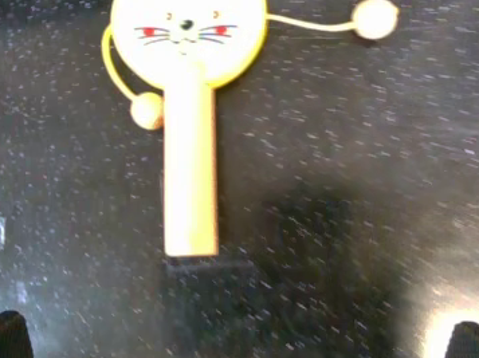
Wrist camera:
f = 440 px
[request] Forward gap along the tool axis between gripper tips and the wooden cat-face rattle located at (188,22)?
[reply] 0.065 meters.
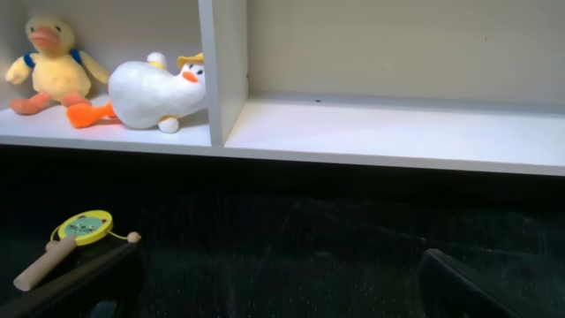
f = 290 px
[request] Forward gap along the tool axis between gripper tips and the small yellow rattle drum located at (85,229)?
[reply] 0.156 meters.
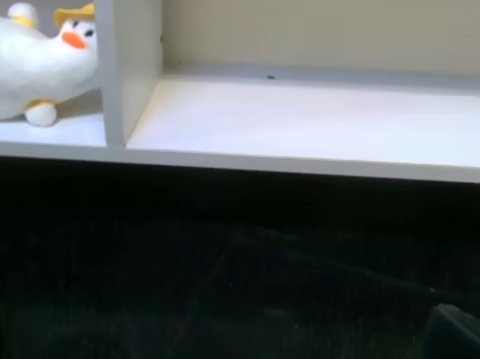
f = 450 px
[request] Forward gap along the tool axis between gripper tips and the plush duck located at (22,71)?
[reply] 0.233 meters.
